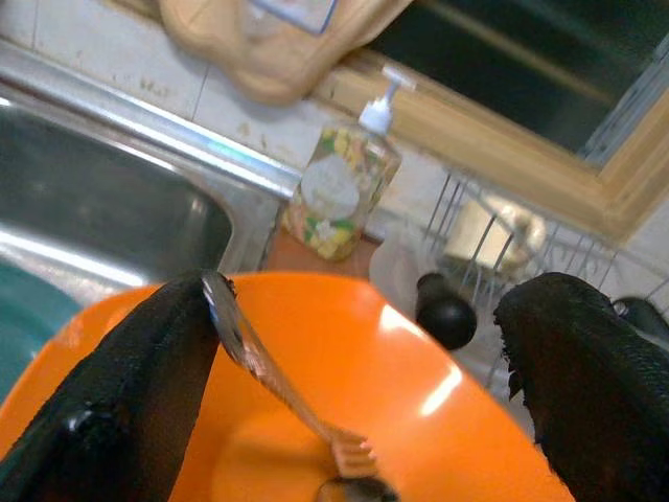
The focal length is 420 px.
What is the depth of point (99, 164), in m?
0.437
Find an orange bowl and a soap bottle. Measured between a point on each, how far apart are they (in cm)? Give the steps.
Orange bowl: pixel (368, 370), depth ≈ 23.7 cm
Soap bottle: pixel (353, 162), depth ≈ 39.0 cm
Difference across the image ≈ 14.7 cm
Depth difference = 39.0 − 23.7 = 15.3 cm
Straight-line distance = √(difference across the image² + depth difference²) = √(14.7² + 15.3²) = 21.2 cm
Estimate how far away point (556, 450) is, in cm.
7.8
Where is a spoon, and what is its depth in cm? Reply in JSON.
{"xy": [356, 485], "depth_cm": 19.7}
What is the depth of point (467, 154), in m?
0.528
